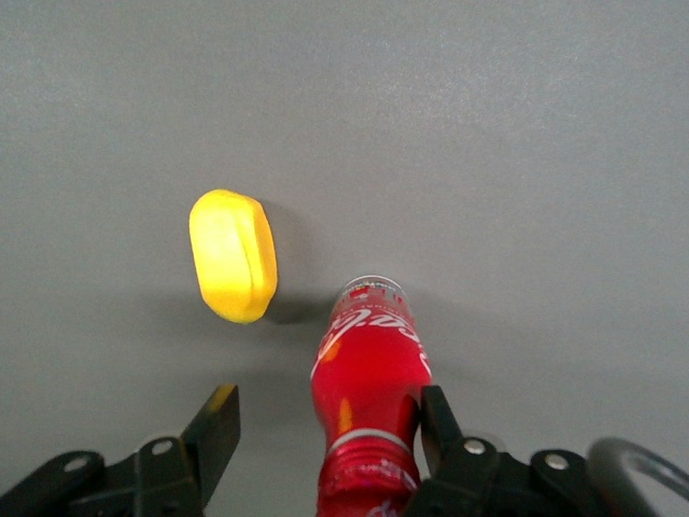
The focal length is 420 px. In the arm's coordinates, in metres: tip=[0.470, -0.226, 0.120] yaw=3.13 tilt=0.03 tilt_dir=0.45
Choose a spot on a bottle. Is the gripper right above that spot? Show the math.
Bottle: at (367, 378)
Where the gripper would land: (323, 401)
Error right in the image ≈ 0.017 m
Error up in the image ≈ 0.015 m
Image right, in the arm's axes = (cos(yaw), sin(yaw)) = (cos(3.13), sin(3.13)) = (-1.000, 0.012)
Image up, in the arm's axes = (-sin(yaw), cos(yaw)) = (-0.012, -1.000)
Move = error right × image right + error up × image up = 0.017 × (-1.000, 0.012) + 0.015 × (-0.012, -1.000) = (-0.017, -0.015) m
New position = tip + move = (0.470, -0.226) + (-0.017, -0.015) = (0.453, -0.241) m
Distance to move = √((-0.017)² + (-0.015)²) = 0.023 m
Lined up (within 0.02 m)? 0.023 ≥ 0.02, so no
